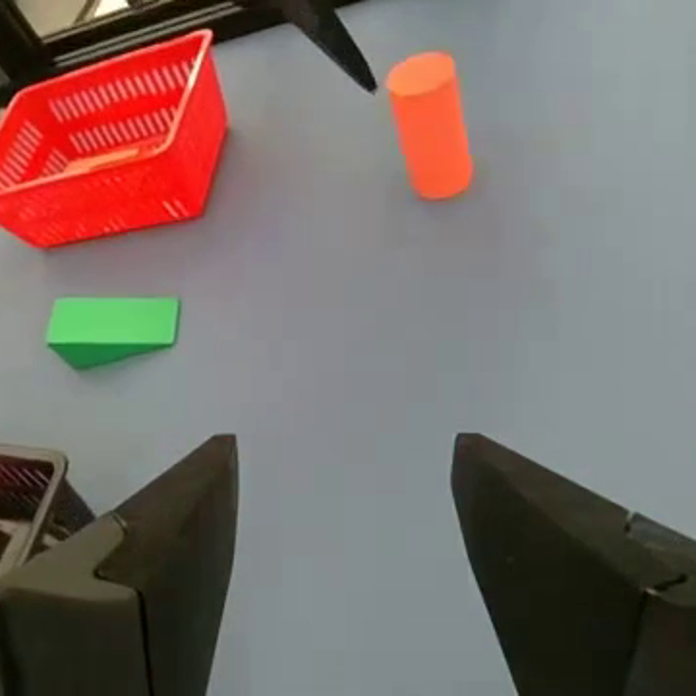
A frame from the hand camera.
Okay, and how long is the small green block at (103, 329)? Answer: Approx. 6.5 cm
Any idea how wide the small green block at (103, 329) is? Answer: Approx. 3.2 cm
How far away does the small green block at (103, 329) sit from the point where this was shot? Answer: Approx. 31.1 cm
